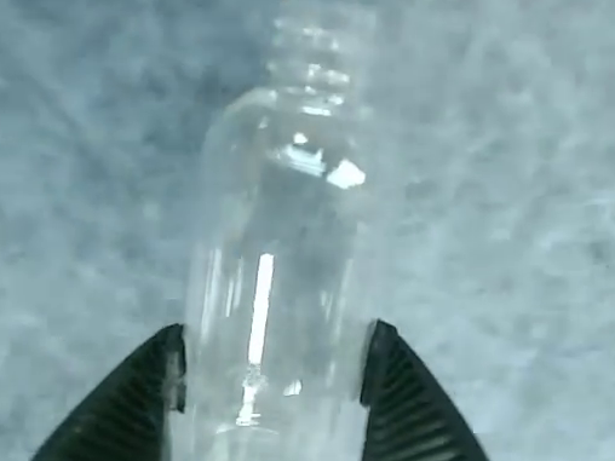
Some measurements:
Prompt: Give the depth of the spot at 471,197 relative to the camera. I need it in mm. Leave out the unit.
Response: 135

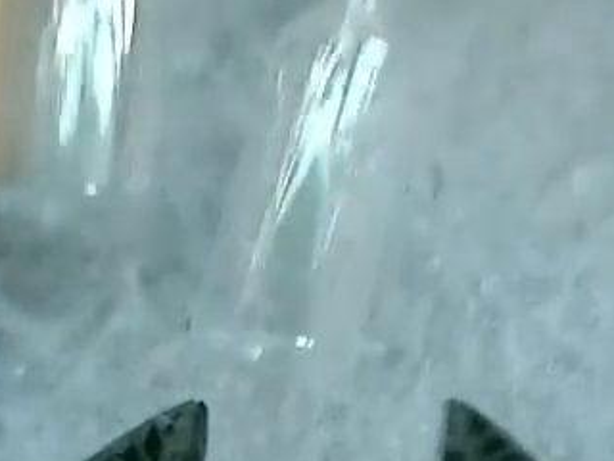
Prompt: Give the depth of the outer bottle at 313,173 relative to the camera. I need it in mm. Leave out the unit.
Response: 249

